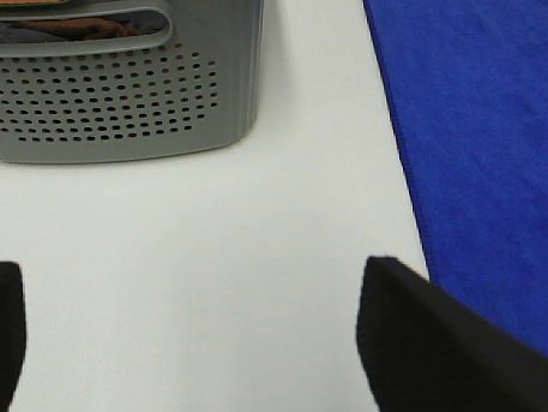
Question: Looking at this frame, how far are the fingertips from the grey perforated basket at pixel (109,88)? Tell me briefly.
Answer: The separation between the fingertips and the grey perforated basket at pixel (109,88) measures 286 mm.

